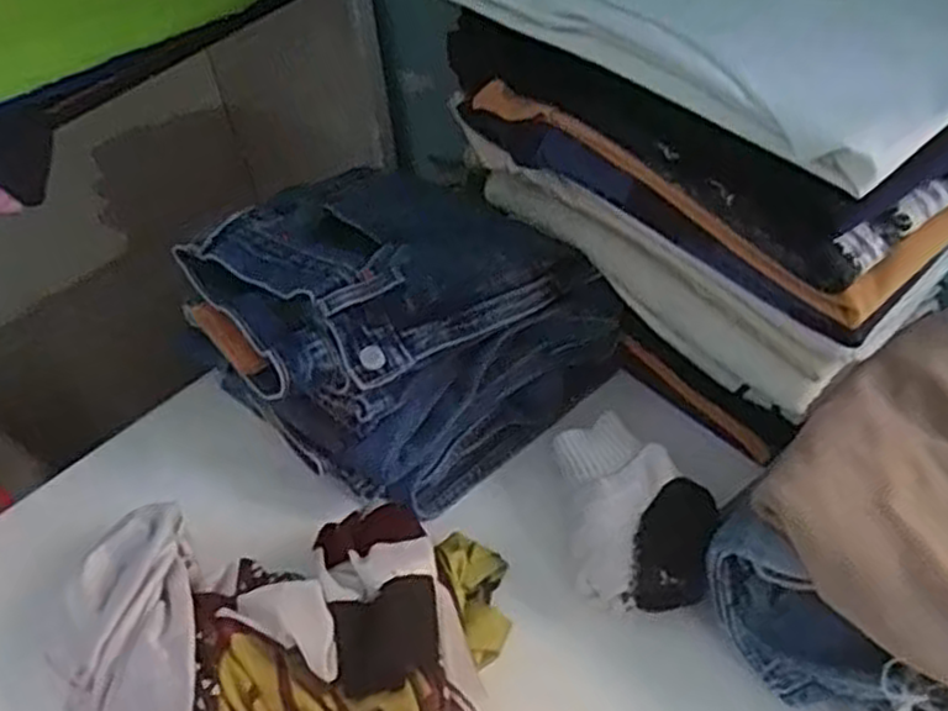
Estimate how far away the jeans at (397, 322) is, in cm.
66.4
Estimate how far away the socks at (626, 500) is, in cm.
58.9
